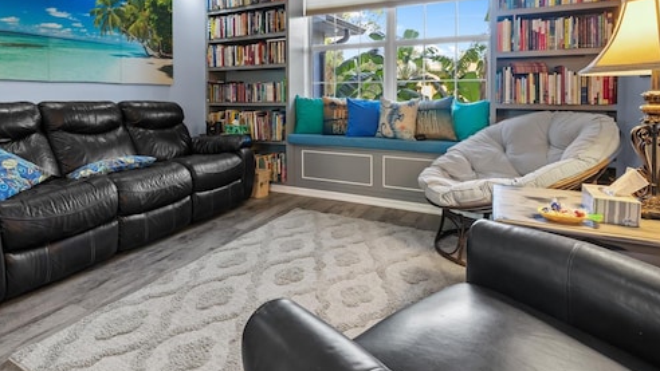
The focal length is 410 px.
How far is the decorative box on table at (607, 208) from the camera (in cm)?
133.9
